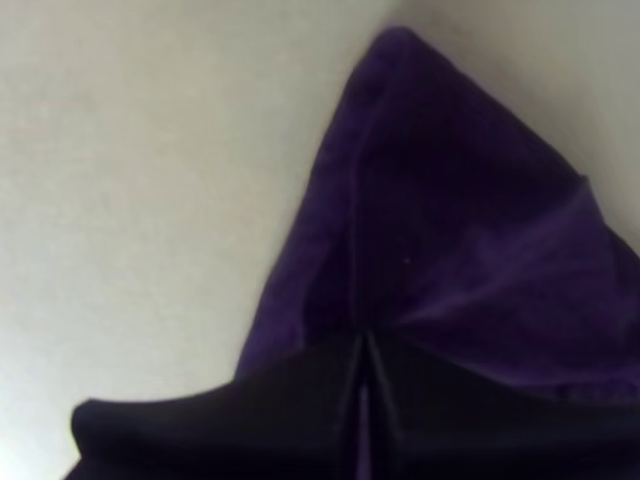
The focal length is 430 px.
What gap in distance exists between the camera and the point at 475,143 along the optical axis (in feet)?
0.56

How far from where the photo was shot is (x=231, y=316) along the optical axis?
5.99 inches

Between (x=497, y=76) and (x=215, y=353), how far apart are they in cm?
17.1

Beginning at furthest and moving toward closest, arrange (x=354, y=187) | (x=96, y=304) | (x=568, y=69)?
(x=568, y=69), (x=354, y=187), (x=96, y=304)

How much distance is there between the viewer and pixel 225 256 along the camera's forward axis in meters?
0.15

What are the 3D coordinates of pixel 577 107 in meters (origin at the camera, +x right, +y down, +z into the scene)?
(0.149, -0.078, 0.210)

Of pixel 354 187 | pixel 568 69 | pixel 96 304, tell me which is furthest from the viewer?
pixel 568 69

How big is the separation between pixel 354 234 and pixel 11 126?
0.409ft

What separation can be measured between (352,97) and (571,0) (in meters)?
0.16

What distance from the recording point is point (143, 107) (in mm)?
121

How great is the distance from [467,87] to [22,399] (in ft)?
0.71

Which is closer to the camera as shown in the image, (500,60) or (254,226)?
(254,226)

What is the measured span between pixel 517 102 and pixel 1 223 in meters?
0.22

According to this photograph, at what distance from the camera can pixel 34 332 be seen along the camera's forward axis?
122mm

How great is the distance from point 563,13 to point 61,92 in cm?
24.3

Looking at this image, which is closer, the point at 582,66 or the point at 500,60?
the point at 500,60

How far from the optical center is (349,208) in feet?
0.51

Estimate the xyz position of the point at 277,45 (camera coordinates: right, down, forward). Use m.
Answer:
(-0.015, -0.065, 0.134)

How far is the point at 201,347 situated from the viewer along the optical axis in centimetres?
15.0

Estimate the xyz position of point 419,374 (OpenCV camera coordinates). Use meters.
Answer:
(0.015, 0.021, 0.064)

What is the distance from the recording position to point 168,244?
0.14 m

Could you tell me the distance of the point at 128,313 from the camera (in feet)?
0.45

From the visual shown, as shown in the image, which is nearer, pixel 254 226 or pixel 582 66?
pixel 254 226
